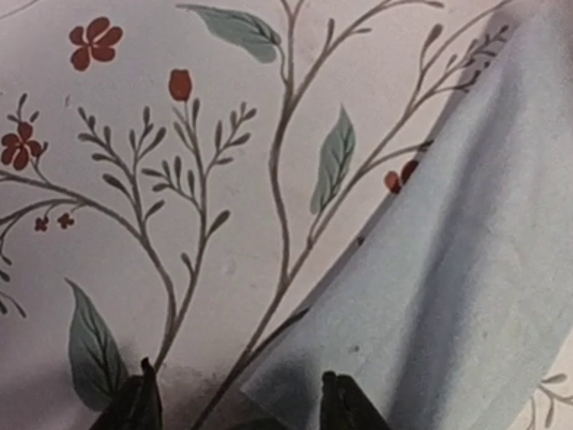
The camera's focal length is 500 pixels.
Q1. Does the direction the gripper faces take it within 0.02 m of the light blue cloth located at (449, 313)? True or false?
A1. False

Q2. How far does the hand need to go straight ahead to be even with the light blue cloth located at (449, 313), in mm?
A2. The fingertips would draw level with the light blue cloth located at (449, 313) after a forward move of 20 mm.

